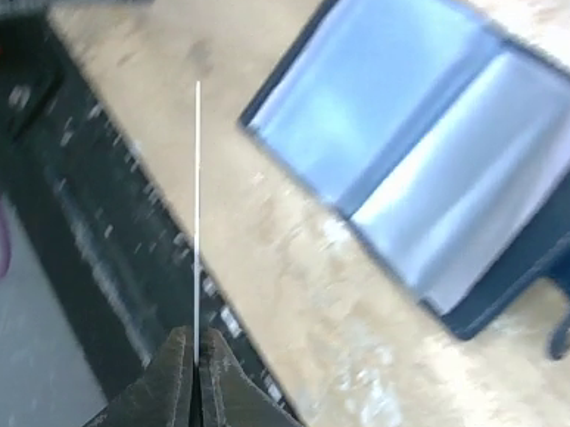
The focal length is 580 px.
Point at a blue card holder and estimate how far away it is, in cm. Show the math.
Position in the image: (472, 161)
Opposite edges: (382, 265), (525, 46)
Size in the image = √((525 - 382)² + (265 - 46)²) = 262 px
True size ≈ 10.2 cm
Depth = focal length · true size / size in the image = 580 · 10.2 / 262 = 22.6 cm
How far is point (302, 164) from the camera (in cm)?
27.8
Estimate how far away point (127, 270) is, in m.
0.36
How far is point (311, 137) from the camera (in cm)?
27.4
